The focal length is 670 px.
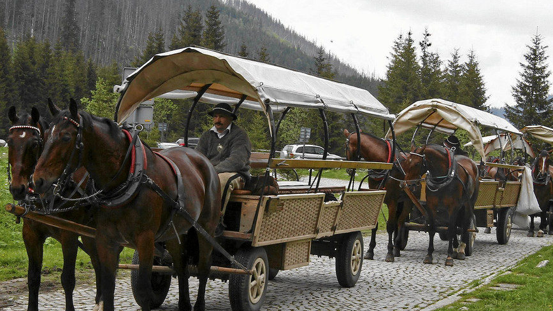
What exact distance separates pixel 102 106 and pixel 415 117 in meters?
29.2

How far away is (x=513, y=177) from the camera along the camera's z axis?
18.2 meters

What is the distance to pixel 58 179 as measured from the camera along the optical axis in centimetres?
536

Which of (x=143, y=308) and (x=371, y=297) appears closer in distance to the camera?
(x=143, y=308)

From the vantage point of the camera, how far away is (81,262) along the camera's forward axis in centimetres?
1083

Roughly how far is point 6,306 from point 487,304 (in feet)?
18.8

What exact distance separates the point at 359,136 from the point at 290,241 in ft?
9.46

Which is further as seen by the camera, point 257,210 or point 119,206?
point 257,210

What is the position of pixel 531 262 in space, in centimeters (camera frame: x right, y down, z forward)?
(470, 197, 1258)

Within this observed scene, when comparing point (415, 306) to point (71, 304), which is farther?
point (415, 306)

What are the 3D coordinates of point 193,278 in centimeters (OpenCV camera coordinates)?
(-126, 188, 1022)

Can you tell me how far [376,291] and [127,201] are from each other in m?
5.01

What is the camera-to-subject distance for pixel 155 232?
20.3 ft

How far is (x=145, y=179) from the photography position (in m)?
6.03

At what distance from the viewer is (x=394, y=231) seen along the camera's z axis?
46.3 feet

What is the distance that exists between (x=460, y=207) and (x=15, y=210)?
30.8 ft

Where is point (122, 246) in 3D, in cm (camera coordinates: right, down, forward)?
(-154, 91, 665)

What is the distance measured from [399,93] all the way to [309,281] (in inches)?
2128

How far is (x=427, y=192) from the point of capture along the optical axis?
42.5 ft

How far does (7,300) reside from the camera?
25.7ft

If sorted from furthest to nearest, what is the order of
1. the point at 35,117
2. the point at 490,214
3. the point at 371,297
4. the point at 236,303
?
the point at 490,214, the point at 371,297, the point at 236,303, the point at 35,117

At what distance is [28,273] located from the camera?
6137 mm

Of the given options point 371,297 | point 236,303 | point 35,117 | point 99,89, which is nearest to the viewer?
point 35,117
